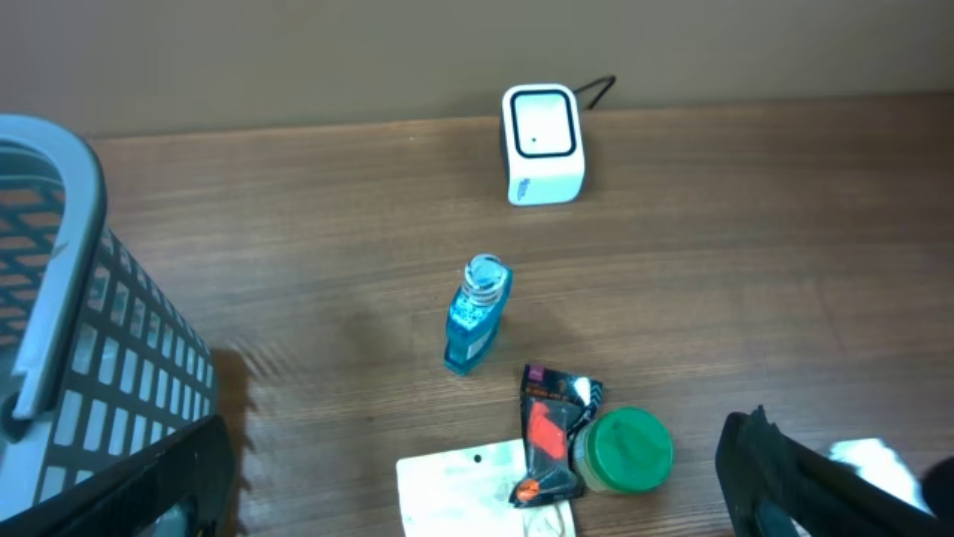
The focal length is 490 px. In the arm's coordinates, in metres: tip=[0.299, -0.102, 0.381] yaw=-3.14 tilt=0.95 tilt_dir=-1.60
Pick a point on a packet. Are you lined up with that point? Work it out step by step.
Packet: at (561, 396)
Going straight down, the gripper lands at: (452, 509)
Gap right in the picture ~ 0.103 m
Gap up in the picture ~ 0.102 m
Picture right, in the arm's axes = (cos(yaw), sin(yaw)) = (cos(-3.14), sin(-3.14)) = (-1.000, -0.002)
Picture up, in the arm's axes = (-sin(yaw), cos(yaw)) = (0.002, -1.000)
Move = gap right * picture right + gap up * picture up = 0.103 * (-1.000, -0.002) + 0.102 * (0.002, -1.000) = (-0.103, -0.102) m
Target = tip + move = (0.299, -0.102) + (-0.103, -0.102) = (0.196, -0.204) m
Distance to move = sqrt((-0.103)**2 + (-0.102)**2) = 0.145 m
Lined up (within 0.02 m)? 0.145 >= 0.02, so no
